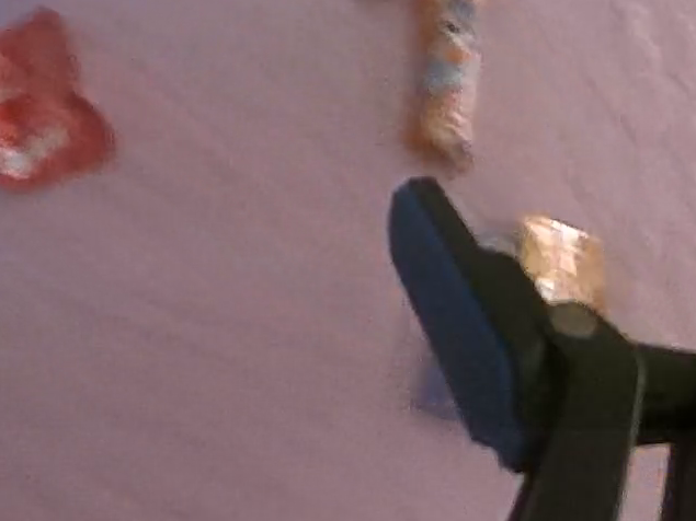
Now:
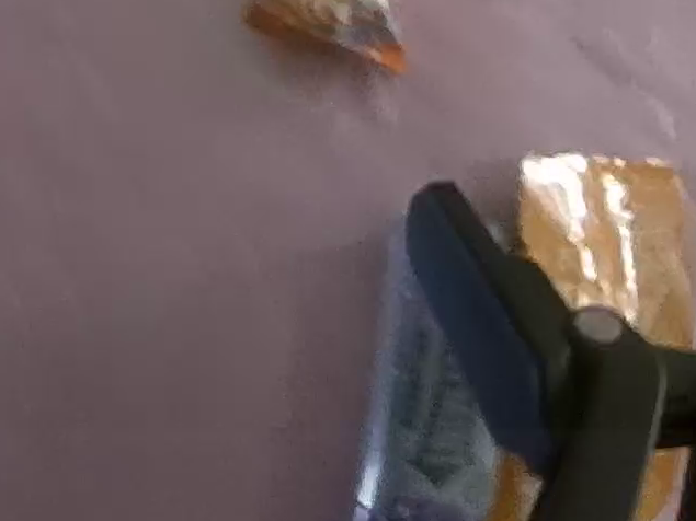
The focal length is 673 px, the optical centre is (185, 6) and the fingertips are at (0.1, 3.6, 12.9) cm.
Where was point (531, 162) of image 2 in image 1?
[527, 218]
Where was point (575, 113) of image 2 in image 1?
[554, 206]
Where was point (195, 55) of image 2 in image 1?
[373, 153]
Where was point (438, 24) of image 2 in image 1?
[493, 154]
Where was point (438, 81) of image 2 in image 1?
[488, 180]
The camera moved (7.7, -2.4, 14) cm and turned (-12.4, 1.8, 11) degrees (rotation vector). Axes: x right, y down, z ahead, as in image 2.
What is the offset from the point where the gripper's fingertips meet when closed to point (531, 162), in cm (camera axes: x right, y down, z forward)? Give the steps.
In image 1: (527, 218)
Lens distortion: too large to triangulate
Depth by eye ≈ 12.3 cm
Right of the camera ≈ 7.1 cm
Down from the camera ≈ 3.2 cm
From the fingertips = (right, down, depth) - fingertips = (7.1, 3.2, 12.3) - (0.1, 3.6, 12.9) = (7.0, -0.4, -0.6) cm
Between the fingers? no
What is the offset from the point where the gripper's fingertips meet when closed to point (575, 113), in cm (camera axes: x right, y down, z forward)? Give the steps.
In image 1: (554, 206)
Lens distortion: too large to triangulate
Depth by eye ≈ 13.4 cm
Right of the camera ≈ 9.0 cm
Down from the camera ≈ 2.4 cm
From the fingertips = (right, down, depth) - fingertips = (9.0, 2.4, 13.4) - (0.1, 3.6, 12.9) = (8.9, -1.2, 0.5) cm
Between the fingers? no
